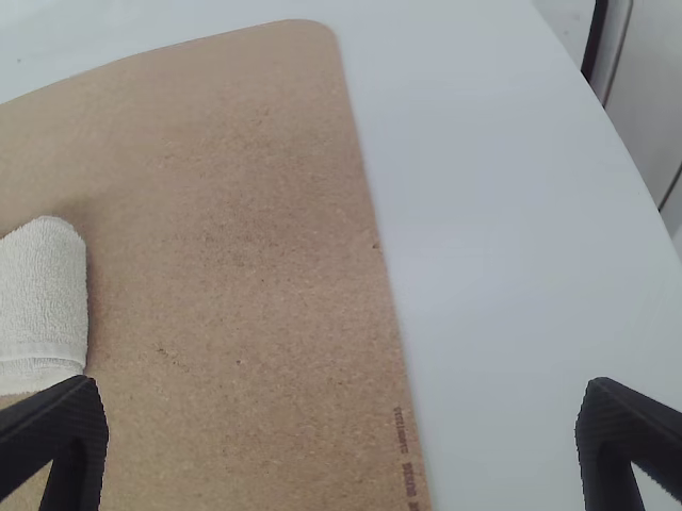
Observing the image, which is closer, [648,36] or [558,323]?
[558,323]

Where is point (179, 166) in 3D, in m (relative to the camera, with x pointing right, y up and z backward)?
(-0.113, 0.068, -0.375)

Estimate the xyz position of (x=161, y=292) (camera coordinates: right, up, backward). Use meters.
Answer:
(-0.109, -0.014, -0.328)

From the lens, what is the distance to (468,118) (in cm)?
37.4

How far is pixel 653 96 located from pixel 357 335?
72.7 centimetres

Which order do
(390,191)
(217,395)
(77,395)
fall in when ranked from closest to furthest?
(77,395) < (217,395) < (390,191)

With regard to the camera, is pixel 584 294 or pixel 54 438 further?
pixel 584 294

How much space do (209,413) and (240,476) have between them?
0.125ft

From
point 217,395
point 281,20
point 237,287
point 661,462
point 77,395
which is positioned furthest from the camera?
point 281,20

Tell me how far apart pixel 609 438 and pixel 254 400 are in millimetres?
229

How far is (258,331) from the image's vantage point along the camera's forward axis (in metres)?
0.311

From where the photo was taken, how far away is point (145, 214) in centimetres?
35.8

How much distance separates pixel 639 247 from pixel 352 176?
0.184m

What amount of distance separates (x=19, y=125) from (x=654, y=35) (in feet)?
2.713

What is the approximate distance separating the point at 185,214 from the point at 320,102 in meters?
0.121

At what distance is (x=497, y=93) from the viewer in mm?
385

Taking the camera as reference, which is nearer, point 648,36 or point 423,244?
point 423,244

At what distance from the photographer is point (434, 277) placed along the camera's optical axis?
0.320 meters

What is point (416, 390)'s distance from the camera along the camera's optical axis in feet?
0.947

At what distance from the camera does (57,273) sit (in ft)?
1.012

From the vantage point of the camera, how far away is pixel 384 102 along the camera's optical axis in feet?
1.272

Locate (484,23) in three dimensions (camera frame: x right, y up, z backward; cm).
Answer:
(11.0, 19.9, -42.7)

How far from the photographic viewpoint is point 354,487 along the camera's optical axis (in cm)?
26.5
